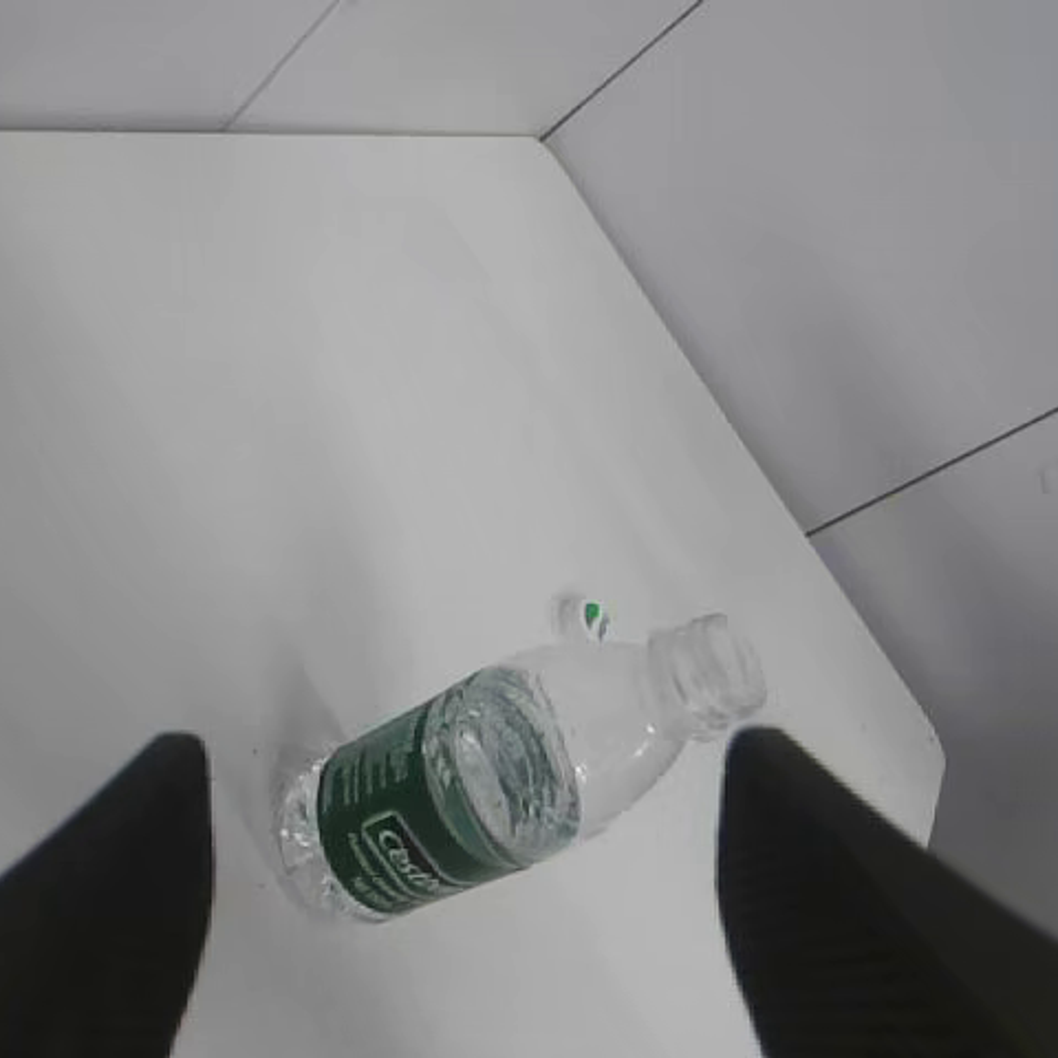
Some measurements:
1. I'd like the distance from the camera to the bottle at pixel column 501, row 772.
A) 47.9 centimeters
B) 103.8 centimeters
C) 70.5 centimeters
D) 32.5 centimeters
D
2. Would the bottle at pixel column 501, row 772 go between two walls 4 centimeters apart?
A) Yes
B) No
B
